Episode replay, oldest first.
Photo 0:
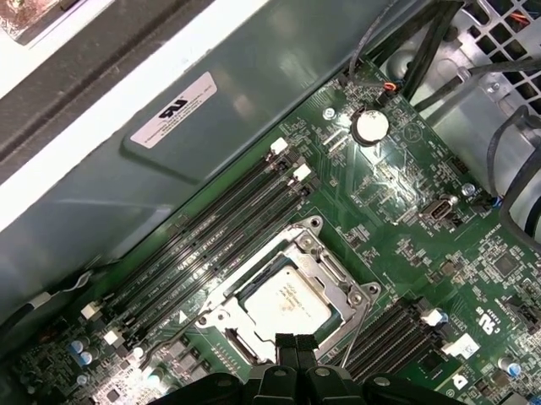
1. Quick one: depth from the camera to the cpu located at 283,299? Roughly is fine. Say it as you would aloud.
Twenty centimetres.
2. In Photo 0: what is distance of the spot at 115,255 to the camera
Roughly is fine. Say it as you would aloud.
Twenty centimetres.
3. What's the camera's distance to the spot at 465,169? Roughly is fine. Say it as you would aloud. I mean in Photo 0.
Twenty-one centimetres.
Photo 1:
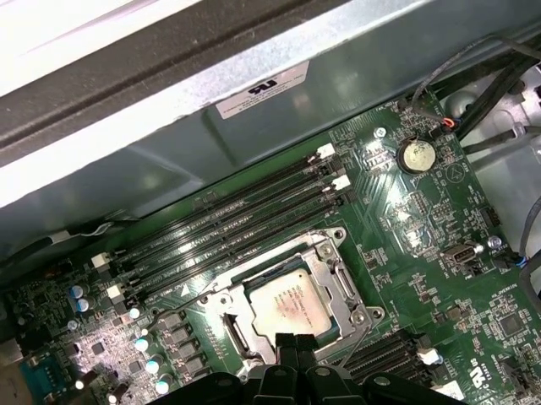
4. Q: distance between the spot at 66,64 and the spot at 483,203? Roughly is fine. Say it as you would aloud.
Twenty-three centimetres.
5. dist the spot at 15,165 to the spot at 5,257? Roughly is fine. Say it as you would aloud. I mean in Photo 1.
Thirteen centimetres.
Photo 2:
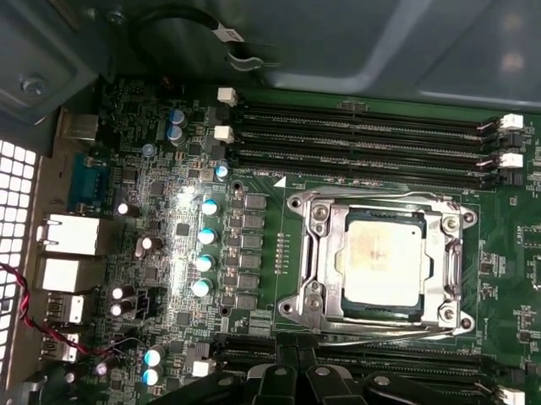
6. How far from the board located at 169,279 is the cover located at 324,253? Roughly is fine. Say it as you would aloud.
Eight centimetres.
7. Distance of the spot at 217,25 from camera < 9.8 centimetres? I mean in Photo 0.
Yes.
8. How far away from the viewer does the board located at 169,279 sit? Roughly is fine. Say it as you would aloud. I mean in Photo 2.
Eighteen centimetres.
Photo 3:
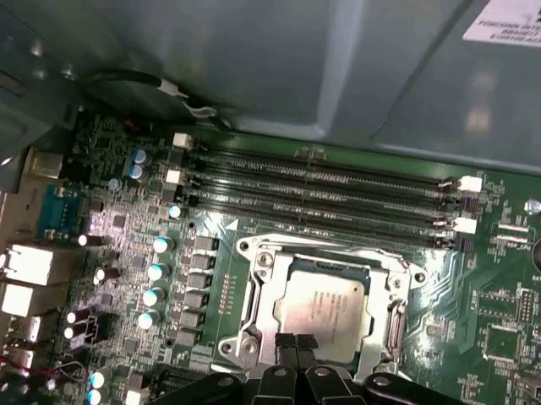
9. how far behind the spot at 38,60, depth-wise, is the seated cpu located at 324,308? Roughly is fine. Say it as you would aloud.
Four centimetres.
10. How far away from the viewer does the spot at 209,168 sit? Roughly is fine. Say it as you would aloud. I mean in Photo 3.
Nineteen centimetres.
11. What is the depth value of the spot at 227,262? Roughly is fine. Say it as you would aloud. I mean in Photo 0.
Twenty-one centimetres.
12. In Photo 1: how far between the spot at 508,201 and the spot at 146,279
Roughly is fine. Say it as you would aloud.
Twenty-five centimetres.
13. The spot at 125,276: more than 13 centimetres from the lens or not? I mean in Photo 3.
Yes.
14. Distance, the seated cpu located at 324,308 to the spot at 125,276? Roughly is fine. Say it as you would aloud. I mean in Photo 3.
Eleven centimetres.
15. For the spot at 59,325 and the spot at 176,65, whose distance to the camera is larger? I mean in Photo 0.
The spot at 59,325.
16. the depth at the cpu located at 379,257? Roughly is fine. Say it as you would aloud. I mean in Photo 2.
Seventeen centimetres.
